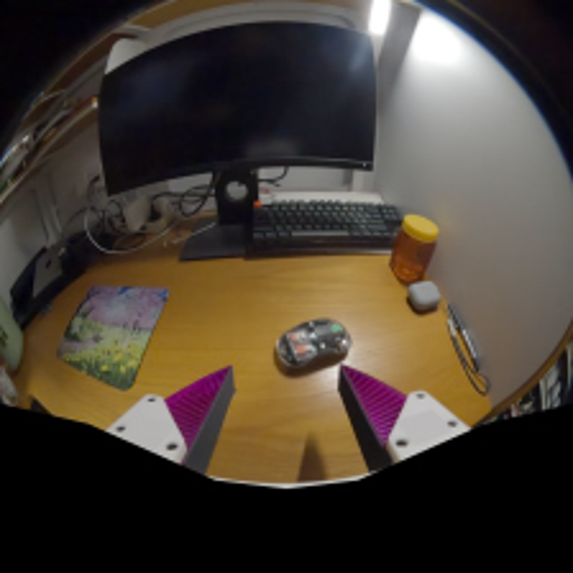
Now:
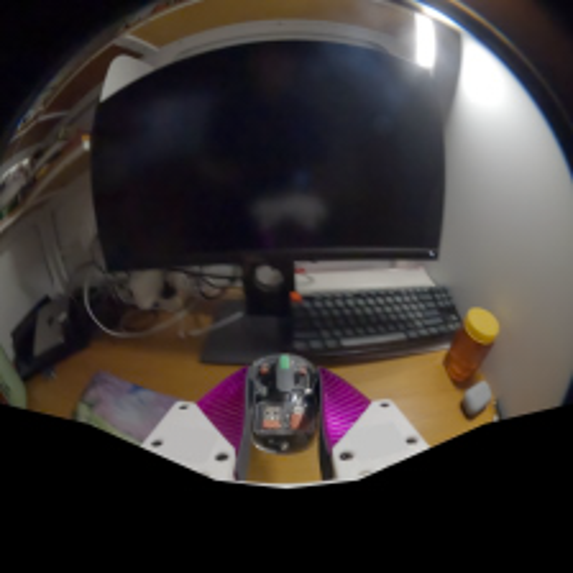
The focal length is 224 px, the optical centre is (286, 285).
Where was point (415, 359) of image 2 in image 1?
[361, 257]
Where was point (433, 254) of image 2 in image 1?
[366, 165]
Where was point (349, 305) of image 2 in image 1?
[301, 210]
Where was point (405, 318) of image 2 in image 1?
[350, 222]
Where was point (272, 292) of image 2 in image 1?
[239, 202]
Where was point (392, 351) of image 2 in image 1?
[338, 247]
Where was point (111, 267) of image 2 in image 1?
[111, 192]
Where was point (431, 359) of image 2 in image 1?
[377, 260]
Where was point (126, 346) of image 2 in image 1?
[117, 263]
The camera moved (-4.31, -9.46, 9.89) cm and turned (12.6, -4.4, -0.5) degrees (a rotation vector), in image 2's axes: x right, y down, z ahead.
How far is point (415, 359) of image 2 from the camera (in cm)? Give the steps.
In image 1: (361, 257)
Lens distortion: too large to triangulate
Depth by eye ≈ 34.9 cm
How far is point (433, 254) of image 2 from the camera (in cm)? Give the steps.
In image 1: (366, 165)
Lens distortion: too large to triangulate
Depth by eye ≈ 29.0 cm
